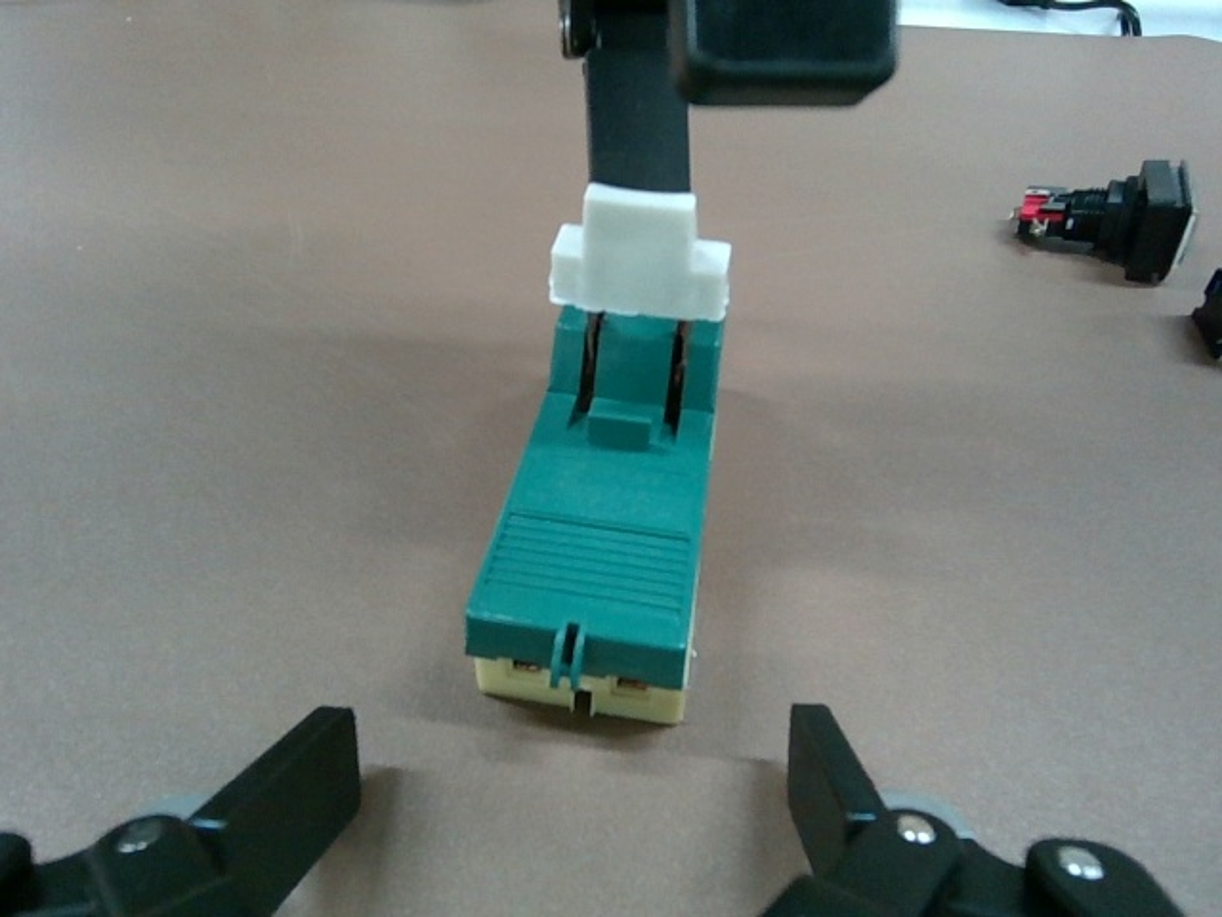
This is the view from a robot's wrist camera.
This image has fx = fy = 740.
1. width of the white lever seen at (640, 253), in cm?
~2.7 centimeters
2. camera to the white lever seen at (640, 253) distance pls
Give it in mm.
~168 millimeters
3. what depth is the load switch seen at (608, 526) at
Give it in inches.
~6.1 inches
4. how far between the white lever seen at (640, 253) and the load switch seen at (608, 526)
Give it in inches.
~2.5 inches
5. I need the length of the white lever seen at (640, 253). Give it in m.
~0.041 meters
